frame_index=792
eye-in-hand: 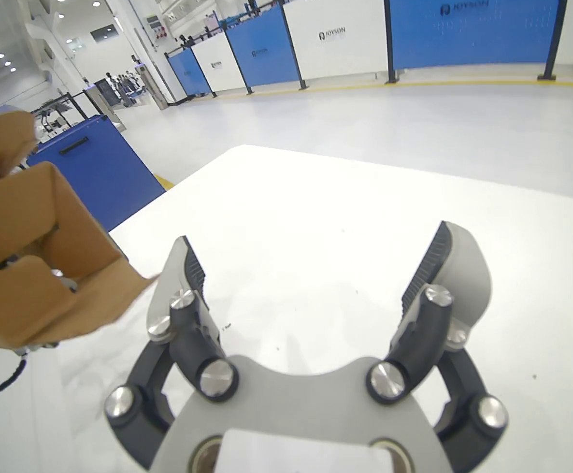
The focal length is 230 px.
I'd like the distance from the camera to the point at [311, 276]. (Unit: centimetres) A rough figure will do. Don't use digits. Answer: thirty-one centimetres
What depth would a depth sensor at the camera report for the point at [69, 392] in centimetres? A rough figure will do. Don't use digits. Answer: thirty centimetres
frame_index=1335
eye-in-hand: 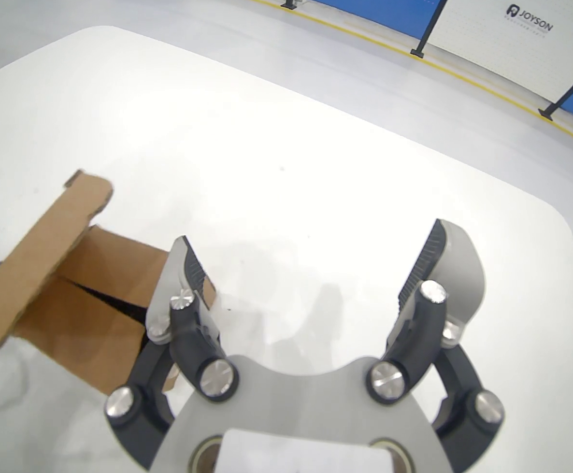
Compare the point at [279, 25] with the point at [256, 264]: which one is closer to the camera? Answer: the point at [256, 264]
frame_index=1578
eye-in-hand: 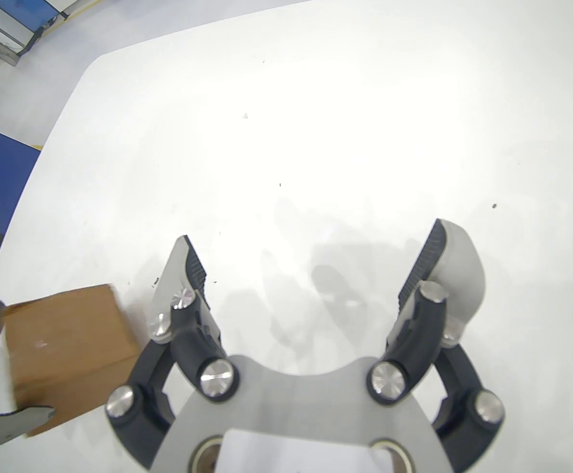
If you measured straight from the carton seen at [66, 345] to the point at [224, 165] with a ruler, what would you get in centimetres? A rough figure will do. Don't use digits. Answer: twenty-one centimetres
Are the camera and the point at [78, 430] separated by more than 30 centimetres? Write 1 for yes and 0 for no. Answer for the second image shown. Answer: 0
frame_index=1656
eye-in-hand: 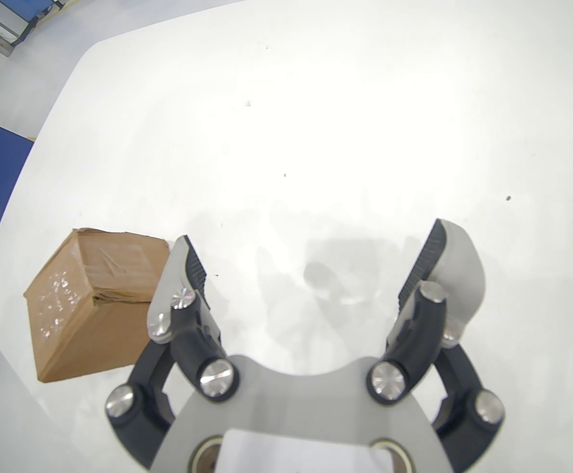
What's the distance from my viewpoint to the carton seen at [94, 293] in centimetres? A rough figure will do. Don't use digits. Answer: fifteen centimetres
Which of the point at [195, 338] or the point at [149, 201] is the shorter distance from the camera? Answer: the point at [195, 338]
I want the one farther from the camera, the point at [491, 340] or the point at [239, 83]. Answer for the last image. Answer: the point at [239, 83]
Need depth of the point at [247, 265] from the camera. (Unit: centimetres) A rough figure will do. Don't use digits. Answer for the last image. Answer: twenty-one centimetres
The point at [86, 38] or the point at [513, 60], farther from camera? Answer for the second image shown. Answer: the point at [513, 60]
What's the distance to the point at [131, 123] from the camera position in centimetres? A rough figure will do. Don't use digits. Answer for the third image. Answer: thirty-five centimetres
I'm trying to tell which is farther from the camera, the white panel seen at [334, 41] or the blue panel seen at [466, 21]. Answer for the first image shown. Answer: the white panel
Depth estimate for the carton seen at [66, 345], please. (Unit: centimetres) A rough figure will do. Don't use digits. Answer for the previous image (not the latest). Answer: eighteen centimetres
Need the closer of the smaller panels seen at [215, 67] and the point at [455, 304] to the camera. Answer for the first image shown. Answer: the point at [455, 304]
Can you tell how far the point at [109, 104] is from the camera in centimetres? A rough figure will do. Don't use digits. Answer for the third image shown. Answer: forty centimetres
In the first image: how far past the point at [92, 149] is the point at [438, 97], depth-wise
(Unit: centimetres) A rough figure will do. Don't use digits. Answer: eighty-seven centimetres
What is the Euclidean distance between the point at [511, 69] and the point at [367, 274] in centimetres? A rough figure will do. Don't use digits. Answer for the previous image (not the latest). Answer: twenty-one centimetres
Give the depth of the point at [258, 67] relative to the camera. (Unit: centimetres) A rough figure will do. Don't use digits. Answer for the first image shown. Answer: three hundred sixty-eight centimetres
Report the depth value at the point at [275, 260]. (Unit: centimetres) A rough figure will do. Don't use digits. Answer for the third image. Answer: twenty-one centimetres
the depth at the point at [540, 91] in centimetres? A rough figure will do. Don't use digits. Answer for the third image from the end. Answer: one hundred eighty-five centimetres
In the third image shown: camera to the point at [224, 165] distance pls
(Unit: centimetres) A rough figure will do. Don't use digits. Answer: twenty-six centimetres
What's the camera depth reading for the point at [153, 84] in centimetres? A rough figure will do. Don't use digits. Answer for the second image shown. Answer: thirty-six centimetres
